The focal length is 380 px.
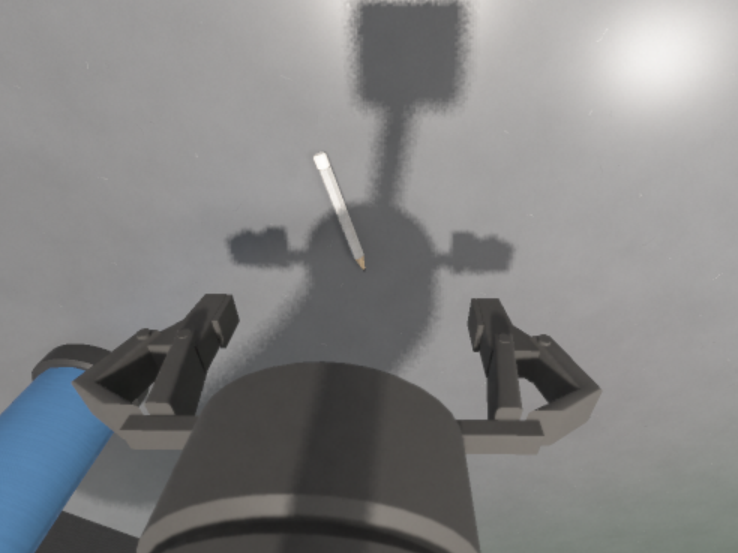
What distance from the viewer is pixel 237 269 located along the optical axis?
28.9 centimetres

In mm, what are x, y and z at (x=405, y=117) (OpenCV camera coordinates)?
(22, -92, 210)

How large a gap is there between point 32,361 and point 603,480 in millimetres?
605

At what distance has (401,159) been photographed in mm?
225

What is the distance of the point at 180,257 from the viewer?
0.939 ft

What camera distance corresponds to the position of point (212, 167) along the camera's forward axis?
0.240 m

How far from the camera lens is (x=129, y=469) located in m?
0.493

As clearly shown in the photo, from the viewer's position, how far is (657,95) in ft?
0.622

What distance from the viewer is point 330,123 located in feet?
0.710

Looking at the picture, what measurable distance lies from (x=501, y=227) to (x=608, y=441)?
0.966 feet

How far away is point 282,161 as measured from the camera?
0.233 metres

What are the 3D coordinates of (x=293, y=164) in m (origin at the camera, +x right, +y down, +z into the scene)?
(-0.046, -0.071, 0.234)
